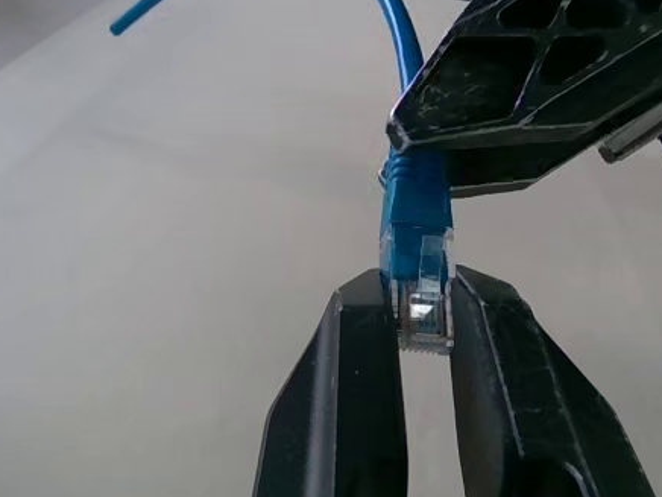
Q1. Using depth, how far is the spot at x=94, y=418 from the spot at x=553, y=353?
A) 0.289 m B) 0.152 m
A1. B) 0.152 m

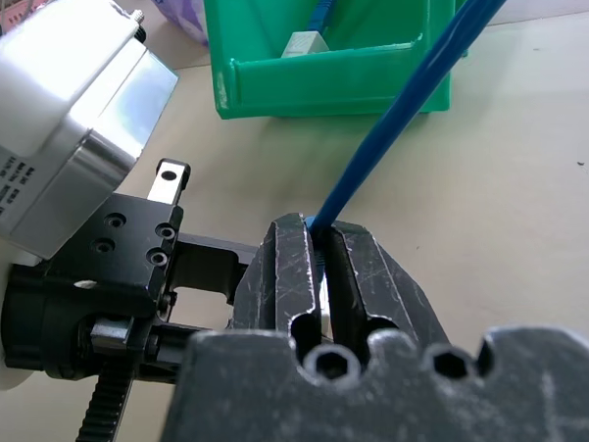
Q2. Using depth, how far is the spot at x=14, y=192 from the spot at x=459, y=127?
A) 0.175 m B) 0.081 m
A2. A) 0.175 m

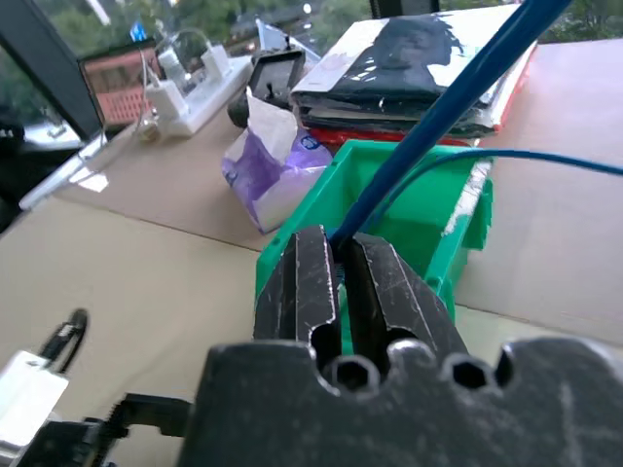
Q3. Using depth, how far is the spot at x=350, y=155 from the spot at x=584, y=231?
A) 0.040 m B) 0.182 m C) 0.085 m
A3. B) 0.182 m

